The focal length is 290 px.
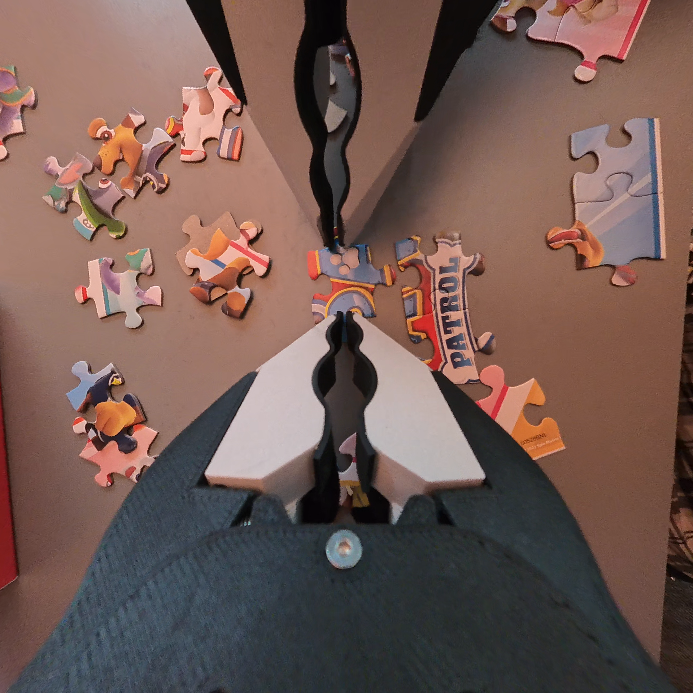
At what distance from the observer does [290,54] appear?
0.087 metres

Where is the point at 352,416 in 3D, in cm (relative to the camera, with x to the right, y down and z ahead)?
(0.3, 3.8, 15.6)

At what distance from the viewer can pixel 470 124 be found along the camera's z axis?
0.146 metres

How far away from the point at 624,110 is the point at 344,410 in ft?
0.660

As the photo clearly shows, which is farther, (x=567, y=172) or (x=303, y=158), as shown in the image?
(x=567, y=172)

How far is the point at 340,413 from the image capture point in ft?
0.513

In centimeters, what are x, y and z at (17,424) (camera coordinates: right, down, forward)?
(-19.7, 4.7, 17.4)

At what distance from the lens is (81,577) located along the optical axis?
17.3 centimetres

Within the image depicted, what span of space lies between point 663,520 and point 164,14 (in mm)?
369

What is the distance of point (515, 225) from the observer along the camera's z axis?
146mm

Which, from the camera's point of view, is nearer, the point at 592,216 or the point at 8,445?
the point at 592,216

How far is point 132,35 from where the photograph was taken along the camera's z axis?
0.161m

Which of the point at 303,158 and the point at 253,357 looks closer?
the point at 303,158

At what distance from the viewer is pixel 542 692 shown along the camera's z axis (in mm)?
36

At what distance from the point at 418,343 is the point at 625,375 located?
0.101m

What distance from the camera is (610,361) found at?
0.144 metres

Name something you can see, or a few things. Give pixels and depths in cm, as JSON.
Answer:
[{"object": "grey table", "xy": [487, 169], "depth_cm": 14.6}, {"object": "white lettered banner", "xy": [446, 311], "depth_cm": 15.0}, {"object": "blue bordered block", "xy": [618, 199], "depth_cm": 14.1}]

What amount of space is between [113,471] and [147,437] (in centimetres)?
2.9
